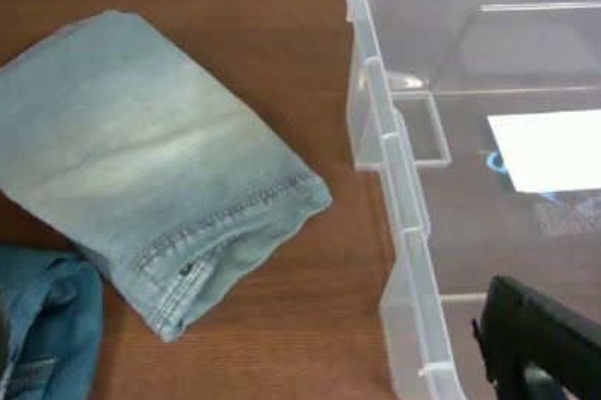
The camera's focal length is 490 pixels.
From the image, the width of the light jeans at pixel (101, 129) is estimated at 243mm.
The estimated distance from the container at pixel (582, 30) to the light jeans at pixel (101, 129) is 370mm.
